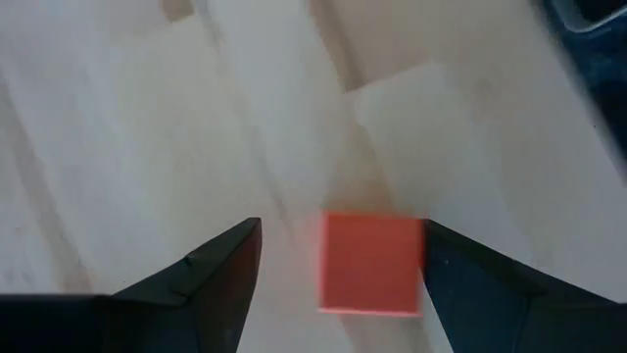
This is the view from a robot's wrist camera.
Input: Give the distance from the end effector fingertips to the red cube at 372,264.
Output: 1.9 cm.
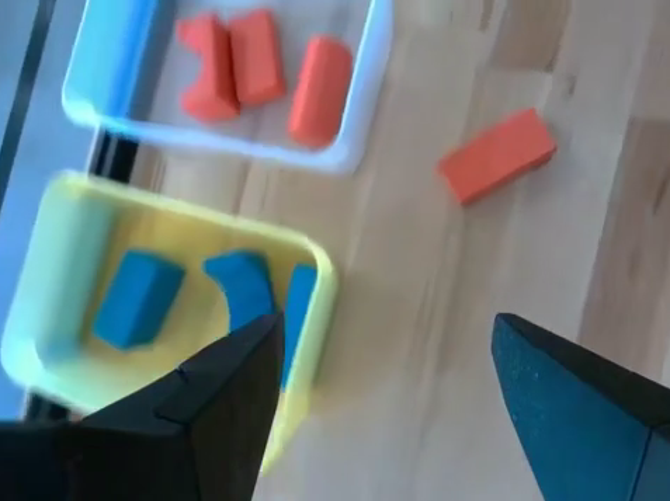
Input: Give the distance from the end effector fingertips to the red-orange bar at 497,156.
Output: 17.6 cm.
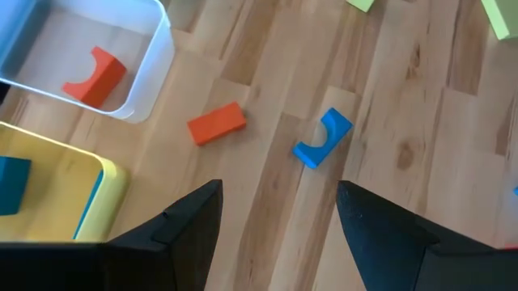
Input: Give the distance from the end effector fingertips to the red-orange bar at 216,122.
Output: 19.6 cm.
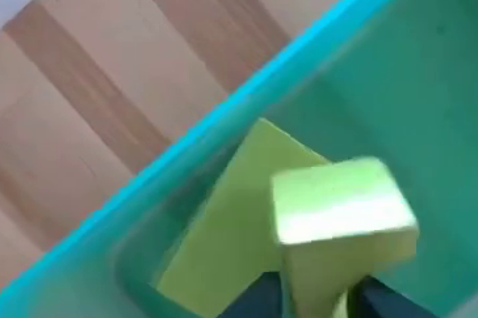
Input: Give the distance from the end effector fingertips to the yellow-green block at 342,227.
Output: 2.4 cm.
